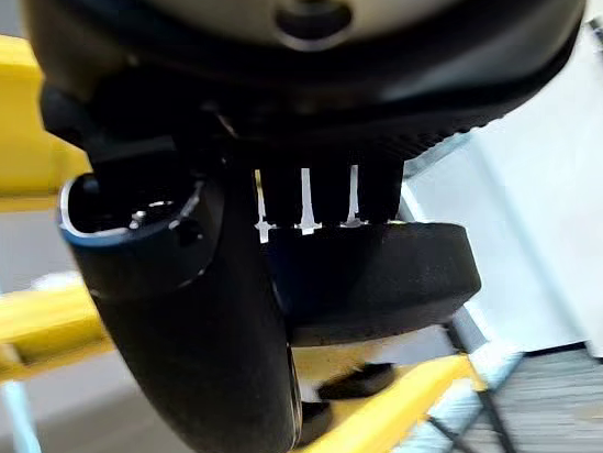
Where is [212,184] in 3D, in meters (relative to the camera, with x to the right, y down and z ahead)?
(-0.017, -0.008, 0.061)

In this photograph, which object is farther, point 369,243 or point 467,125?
point 369,243

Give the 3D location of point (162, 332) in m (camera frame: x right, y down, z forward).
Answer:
(-0.028, 0.021, 0.064)

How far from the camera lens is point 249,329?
6.9cm

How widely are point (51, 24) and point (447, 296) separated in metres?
0.098

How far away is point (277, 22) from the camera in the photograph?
47mm

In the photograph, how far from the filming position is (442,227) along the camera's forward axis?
0.315ft

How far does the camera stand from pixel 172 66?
0.050 meters

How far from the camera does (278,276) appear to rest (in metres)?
0.084

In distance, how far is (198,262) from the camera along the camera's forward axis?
0.060 meters

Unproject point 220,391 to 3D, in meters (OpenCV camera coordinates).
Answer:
(-0.019, 0.038, 0.074)

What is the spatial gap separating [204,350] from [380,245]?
0.051m

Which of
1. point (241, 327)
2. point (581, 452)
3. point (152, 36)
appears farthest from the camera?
point (581, 452)

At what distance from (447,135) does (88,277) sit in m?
0.070

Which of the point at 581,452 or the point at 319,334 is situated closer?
the point at 319,334

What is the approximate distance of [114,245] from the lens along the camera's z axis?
56 mm

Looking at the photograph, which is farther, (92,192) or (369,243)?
(369,243)

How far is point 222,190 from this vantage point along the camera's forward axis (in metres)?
0.063

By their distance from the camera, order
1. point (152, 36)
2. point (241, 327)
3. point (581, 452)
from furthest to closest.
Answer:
point (581, 452) > point (241, 327) > point (152, 36)

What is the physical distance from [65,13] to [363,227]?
0.235 feet

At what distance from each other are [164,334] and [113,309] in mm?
11

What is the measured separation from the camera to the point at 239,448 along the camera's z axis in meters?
0.084
